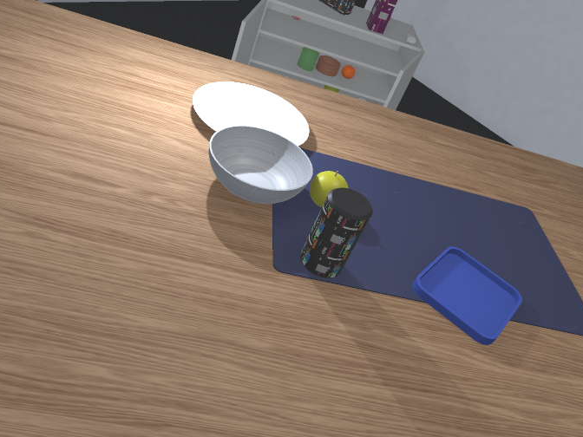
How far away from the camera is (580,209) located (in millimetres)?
1271

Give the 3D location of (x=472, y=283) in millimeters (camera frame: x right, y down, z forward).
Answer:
(294, 106, 921)

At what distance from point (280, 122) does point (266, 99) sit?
6.9 centimetres

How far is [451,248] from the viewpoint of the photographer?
958mm

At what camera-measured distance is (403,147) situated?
1.22 metres

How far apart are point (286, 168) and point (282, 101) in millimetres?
245

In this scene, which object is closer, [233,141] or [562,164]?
[233,141]

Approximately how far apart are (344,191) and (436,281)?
236 mm

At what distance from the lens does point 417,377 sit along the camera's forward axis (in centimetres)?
73.8

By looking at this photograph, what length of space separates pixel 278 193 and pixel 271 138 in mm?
157

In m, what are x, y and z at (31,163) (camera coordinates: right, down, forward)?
(-0.368, -0.078, 0.809)

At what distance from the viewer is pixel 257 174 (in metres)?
0.96

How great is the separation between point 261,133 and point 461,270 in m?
0.40

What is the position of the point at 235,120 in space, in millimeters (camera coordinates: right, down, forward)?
(-105, -185, 1067)

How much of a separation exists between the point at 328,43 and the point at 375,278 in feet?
6.08

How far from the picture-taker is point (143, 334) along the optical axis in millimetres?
654

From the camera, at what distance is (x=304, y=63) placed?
2525 millimetres

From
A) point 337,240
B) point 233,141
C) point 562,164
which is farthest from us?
point 562,164

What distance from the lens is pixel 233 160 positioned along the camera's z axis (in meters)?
0.95

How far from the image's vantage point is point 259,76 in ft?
4.11

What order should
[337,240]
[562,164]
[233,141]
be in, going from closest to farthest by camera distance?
[337,240]
[233,141]
[562,164]
